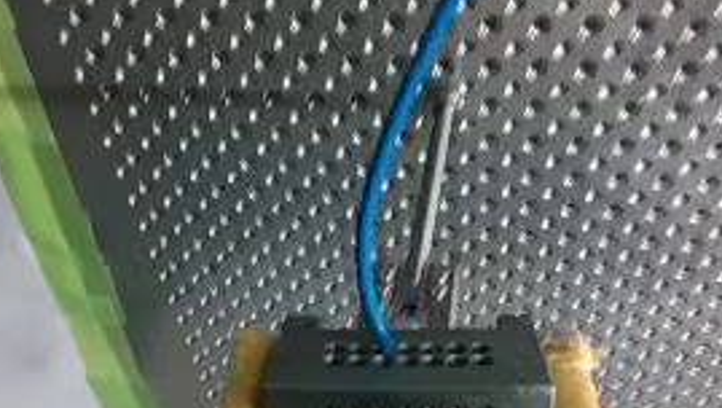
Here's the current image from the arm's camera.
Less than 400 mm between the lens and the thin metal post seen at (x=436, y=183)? Yes
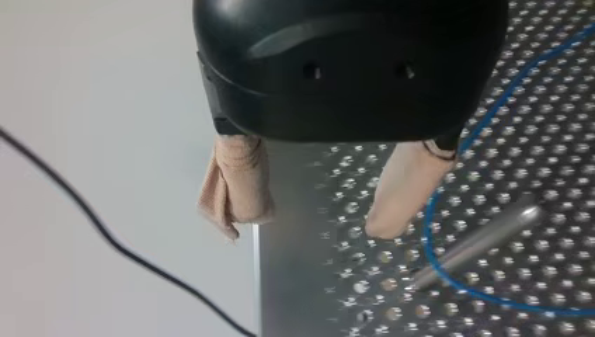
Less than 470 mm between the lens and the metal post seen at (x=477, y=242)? Yes
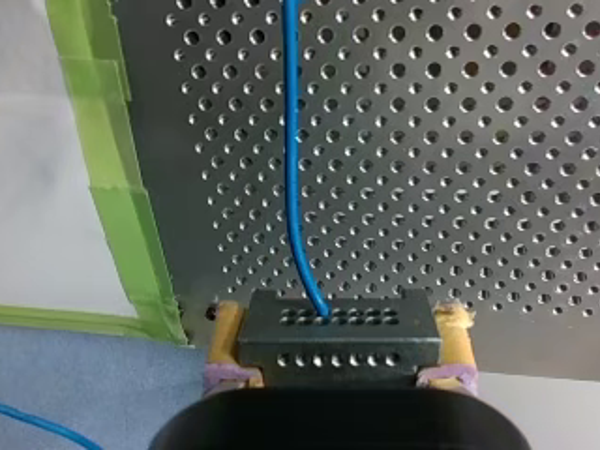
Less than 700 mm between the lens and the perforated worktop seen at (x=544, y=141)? Yes
